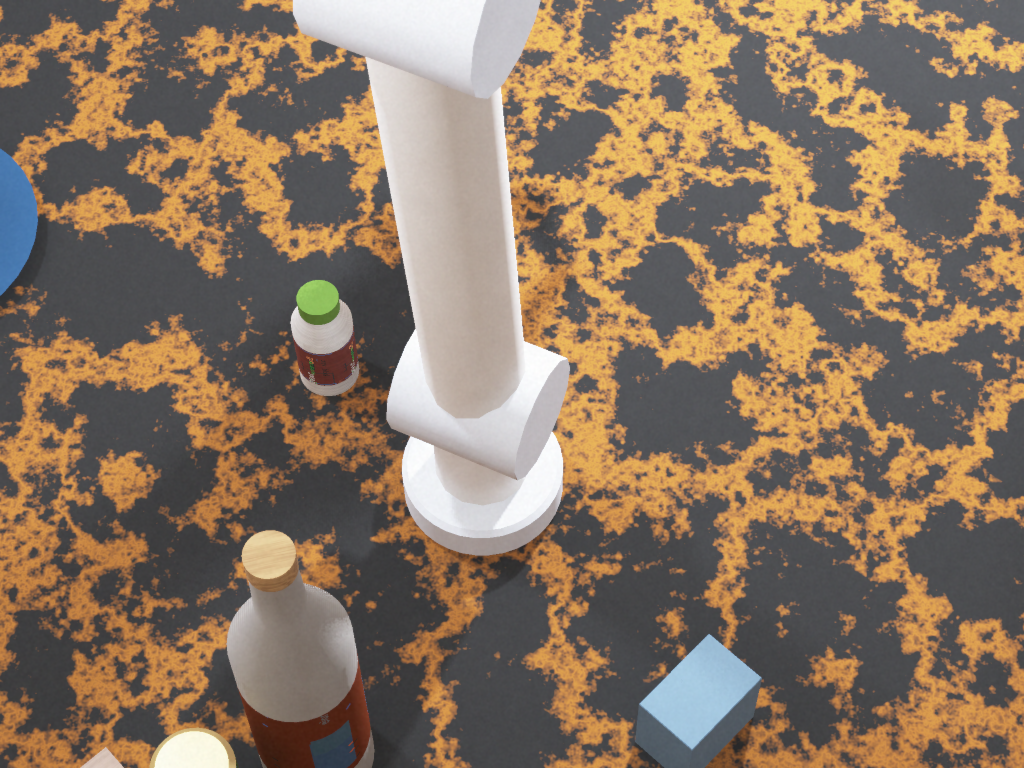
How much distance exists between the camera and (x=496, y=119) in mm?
1104

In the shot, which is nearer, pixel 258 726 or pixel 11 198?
pixel 258 726

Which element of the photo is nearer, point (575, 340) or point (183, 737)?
point (183, 737)

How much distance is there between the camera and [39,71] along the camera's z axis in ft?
5.69

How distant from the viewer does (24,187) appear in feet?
5.43

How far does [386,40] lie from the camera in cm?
99.6

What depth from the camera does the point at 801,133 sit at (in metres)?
1.69

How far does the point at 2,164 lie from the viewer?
1669mm

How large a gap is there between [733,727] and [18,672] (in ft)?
1.62

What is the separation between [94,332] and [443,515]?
0.32 metres

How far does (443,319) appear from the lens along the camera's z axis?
1.26 m

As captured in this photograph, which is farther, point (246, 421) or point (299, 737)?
point (246, 421)

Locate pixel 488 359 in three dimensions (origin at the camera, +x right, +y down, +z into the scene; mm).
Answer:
(-15, -15, 1307)

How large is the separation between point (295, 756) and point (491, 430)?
0.796 ft

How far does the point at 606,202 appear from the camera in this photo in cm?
166.0

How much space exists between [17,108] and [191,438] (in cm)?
35.1

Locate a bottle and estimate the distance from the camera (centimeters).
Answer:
(324, 339), 151.0 centimeters

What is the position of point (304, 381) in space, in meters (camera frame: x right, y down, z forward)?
(-0.154, -0.002, 1.570)
